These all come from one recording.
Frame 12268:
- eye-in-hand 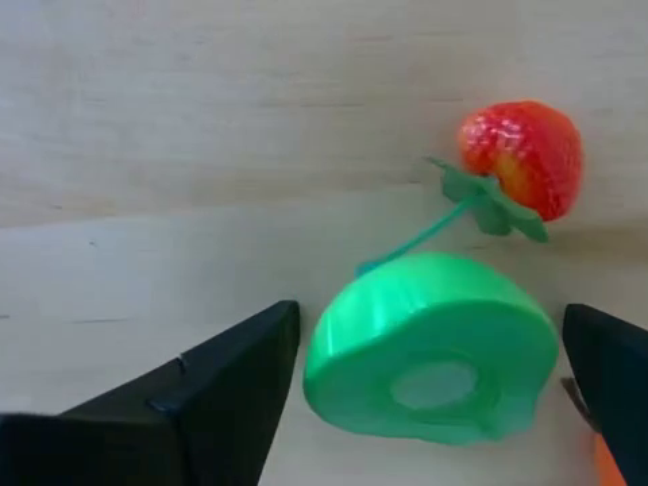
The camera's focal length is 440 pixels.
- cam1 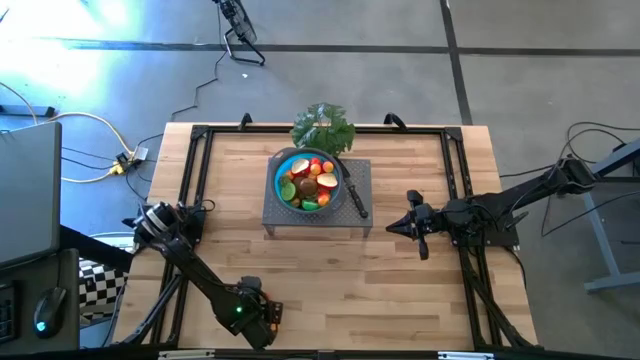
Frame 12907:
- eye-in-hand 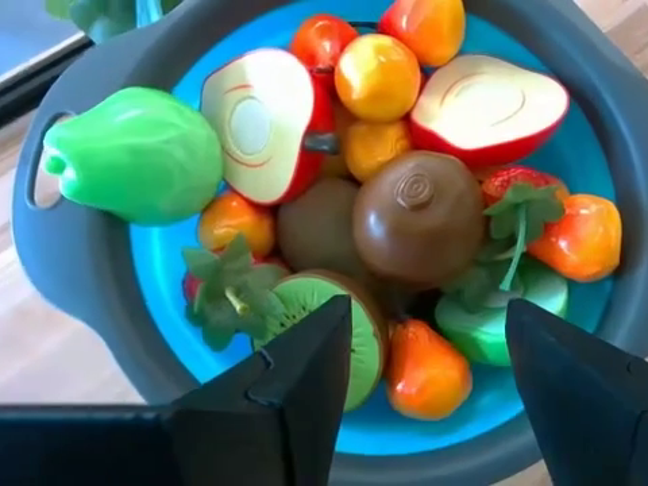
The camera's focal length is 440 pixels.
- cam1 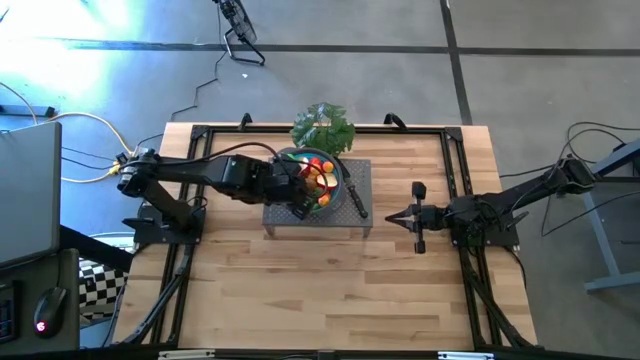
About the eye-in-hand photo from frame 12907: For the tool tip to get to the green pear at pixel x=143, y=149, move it 3 in left, 1 in up and 2 in forward.
